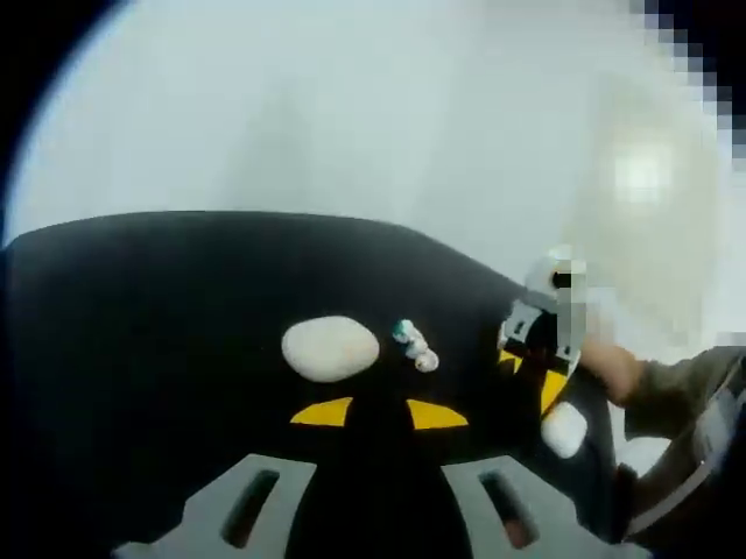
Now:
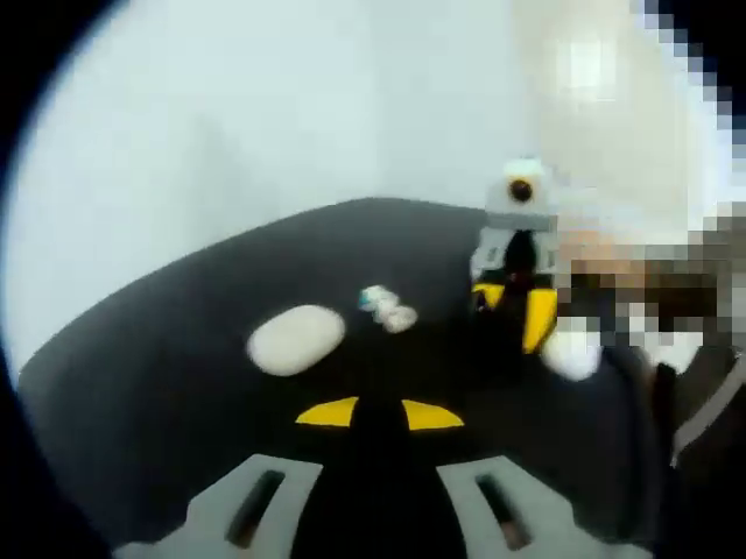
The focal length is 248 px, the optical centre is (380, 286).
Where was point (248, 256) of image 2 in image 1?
[284, 242]
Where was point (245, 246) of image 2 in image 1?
[282, 230]
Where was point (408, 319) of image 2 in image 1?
[433, 362]
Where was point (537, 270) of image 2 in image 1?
[557, 354]
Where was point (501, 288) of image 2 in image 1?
[520, 359]
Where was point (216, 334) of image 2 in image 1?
[238, 308]
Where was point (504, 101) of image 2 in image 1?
[562, 182]
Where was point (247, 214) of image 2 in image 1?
[292, 200]
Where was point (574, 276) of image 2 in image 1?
[576, 366]
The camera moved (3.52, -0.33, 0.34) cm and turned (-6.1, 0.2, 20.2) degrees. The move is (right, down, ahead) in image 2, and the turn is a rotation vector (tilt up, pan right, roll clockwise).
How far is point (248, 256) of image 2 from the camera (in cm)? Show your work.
Match in image 1: (284, 242)
Lens distortion: too large to triangulate
Estimated depth ~ 33.7 cm
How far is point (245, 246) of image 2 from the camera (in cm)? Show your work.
Match in image 1: (282, 230)
Lens distortion: too large to triangulate
Estimated depth ~ 38.9 cm
